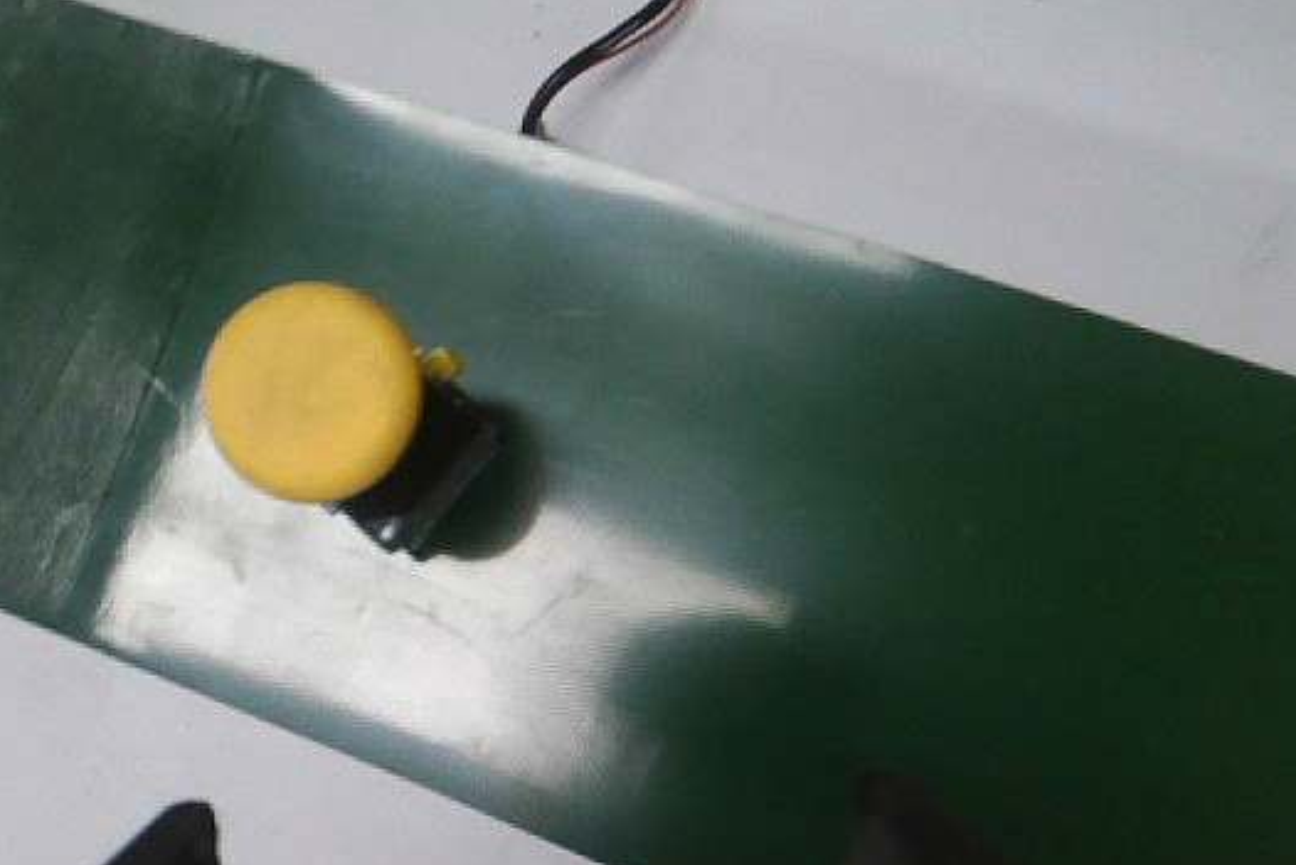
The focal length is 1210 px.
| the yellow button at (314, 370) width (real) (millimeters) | 34 |
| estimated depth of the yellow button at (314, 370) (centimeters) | 18.9 |
